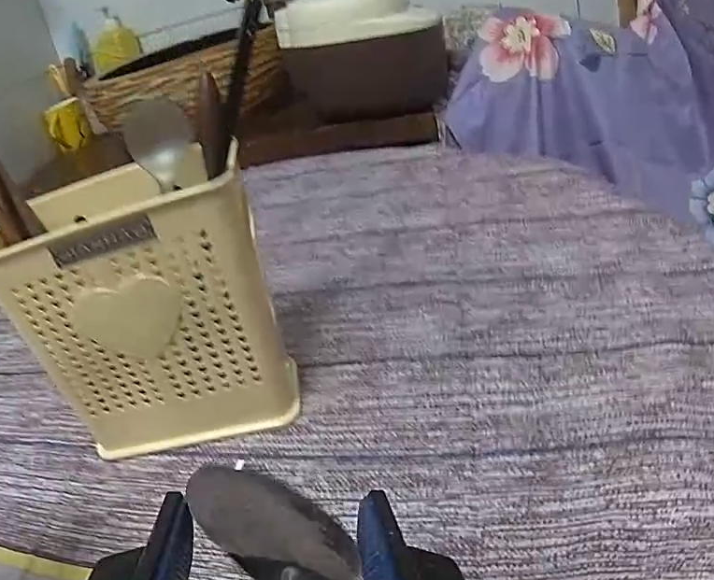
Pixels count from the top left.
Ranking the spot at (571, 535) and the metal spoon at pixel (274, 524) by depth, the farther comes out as the spot at (571, 535).
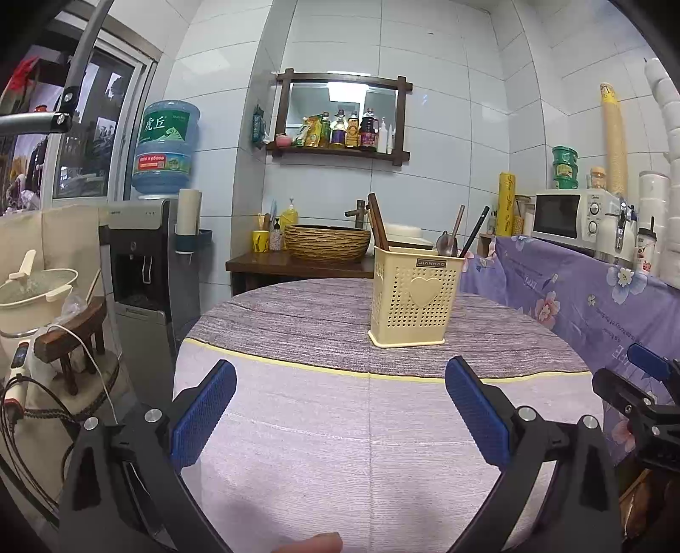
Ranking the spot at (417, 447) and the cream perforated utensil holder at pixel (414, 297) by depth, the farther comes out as the cream perforated utensil holder at pixel (414, 297).
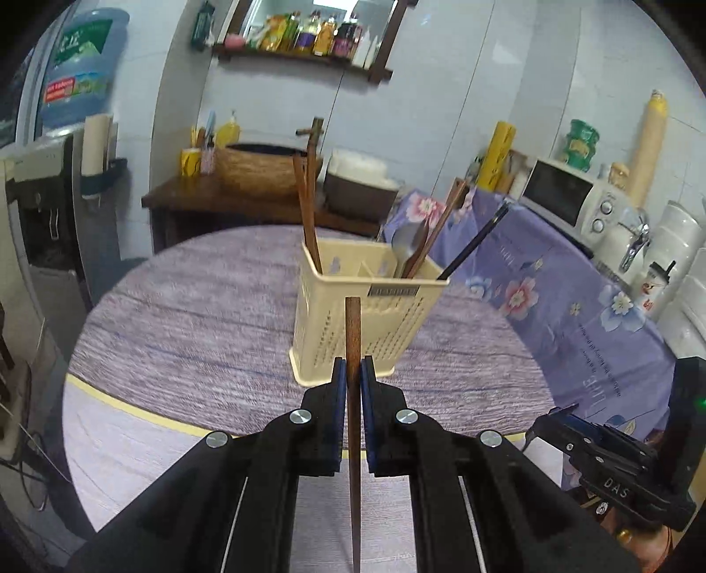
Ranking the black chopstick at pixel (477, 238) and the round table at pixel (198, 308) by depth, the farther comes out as the round table.
